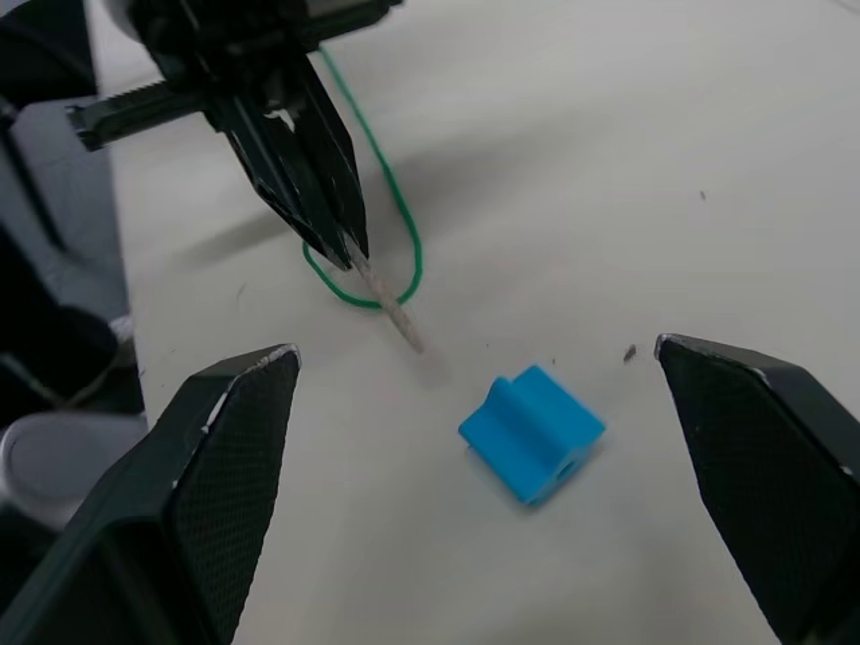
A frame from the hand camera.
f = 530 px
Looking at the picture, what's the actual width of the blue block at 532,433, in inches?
1.3
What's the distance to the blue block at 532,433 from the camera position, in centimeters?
14.7
